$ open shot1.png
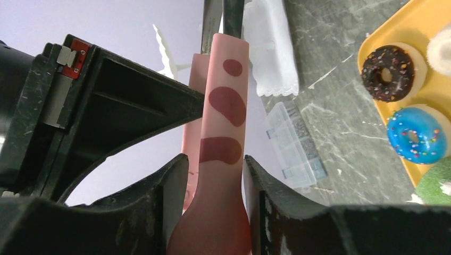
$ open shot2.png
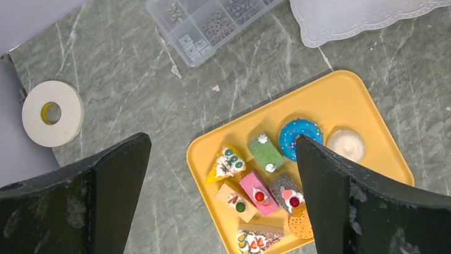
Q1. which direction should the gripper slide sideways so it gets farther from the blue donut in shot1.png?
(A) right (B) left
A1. B

